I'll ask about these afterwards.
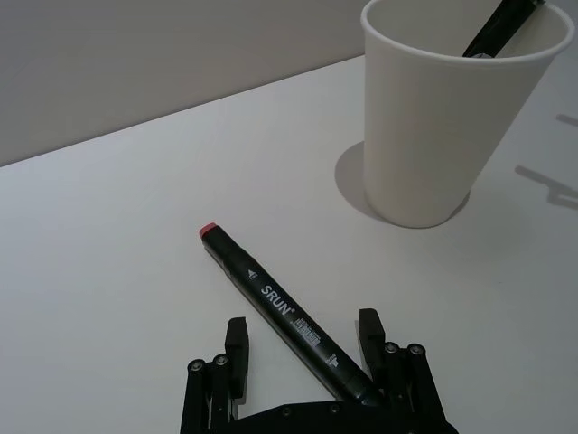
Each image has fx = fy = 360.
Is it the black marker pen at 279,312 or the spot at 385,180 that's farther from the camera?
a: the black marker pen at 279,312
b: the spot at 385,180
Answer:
b
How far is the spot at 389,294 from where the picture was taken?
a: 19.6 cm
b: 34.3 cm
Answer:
a
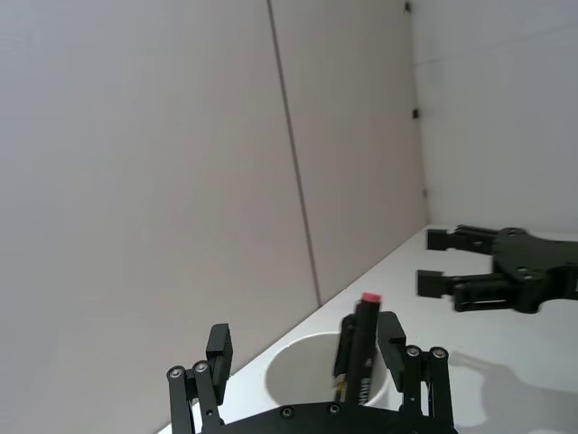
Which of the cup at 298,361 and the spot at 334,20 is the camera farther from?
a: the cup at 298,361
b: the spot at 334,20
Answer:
b
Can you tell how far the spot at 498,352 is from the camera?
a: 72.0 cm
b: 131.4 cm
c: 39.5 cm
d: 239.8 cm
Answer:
c
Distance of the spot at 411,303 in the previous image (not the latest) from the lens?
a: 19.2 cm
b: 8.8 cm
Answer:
a
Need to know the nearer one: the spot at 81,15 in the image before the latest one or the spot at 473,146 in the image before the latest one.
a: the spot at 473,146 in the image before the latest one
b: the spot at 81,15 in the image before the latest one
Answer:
a
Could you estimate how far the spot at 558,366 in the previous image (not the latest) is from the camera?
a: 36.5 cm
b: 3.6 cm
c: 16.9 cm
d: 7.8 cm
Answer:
c
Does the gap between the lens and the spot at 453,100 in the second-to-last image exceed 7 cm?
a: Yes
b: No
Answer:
a
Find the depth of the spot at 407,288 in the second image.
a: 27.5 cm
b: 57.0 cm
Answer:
b
